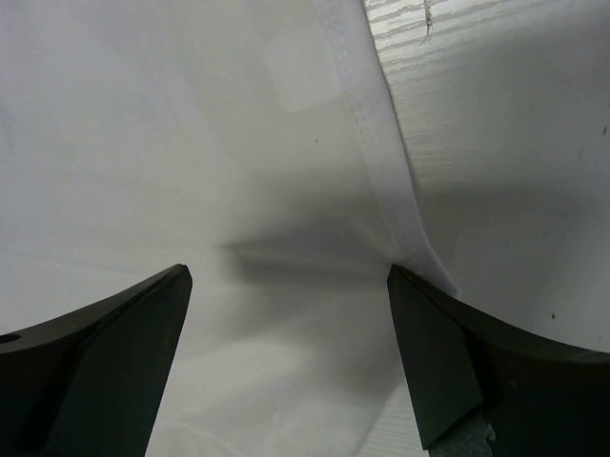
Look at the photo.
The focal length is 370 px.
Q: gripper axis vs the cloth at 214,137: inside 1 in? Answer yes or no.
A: no
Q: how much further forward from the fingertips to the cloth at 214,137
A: 4.7 cm
